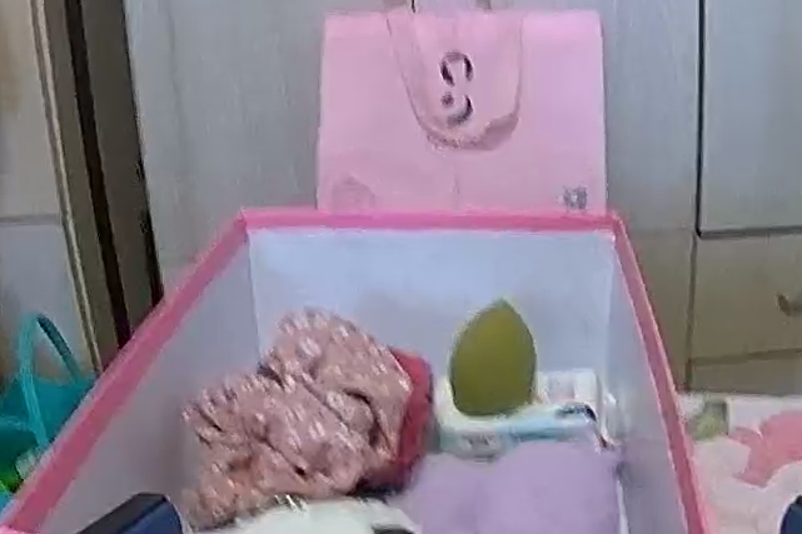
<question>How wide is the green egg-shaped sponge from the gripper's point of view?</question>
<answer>Approx. 39mm.</answer>
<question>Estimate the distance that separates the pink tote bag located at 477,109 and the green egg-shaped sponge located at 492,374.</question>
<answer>Approx. 626mm.</answer>
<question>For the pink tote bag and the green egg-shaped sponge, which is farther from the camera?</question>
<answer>The pink tote bag.</answer>
